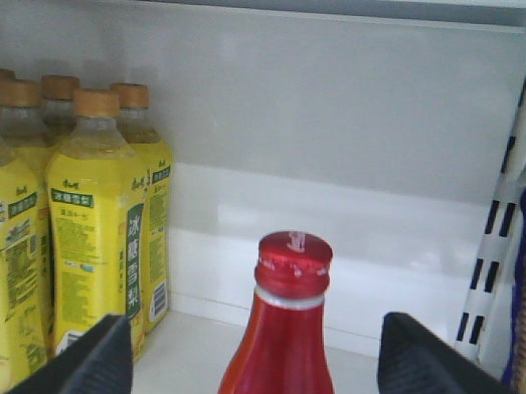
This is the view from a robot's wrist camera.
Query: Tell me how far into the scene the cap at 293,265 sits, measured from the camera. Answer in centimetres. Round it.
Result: About 17 centimetres
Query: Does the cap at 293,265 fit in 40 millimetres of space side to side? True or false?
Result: True
